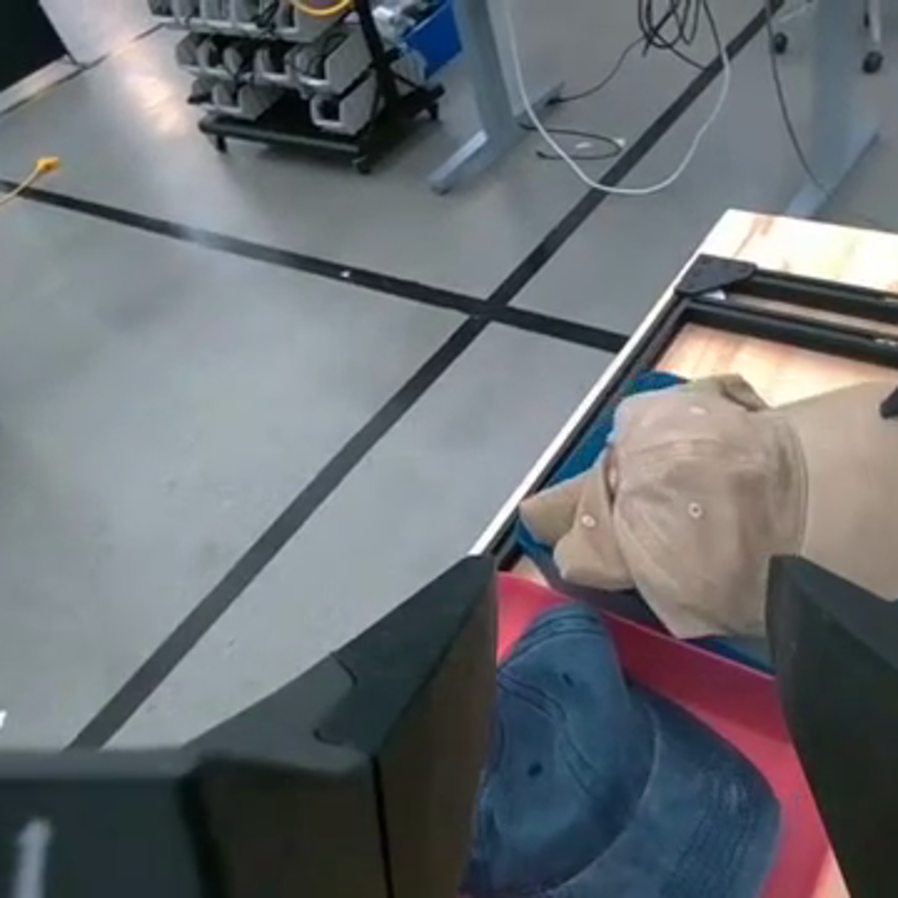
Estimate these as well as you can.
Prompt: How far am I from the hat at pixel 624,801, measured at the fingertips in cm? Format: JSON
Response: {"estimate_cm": 36.5}

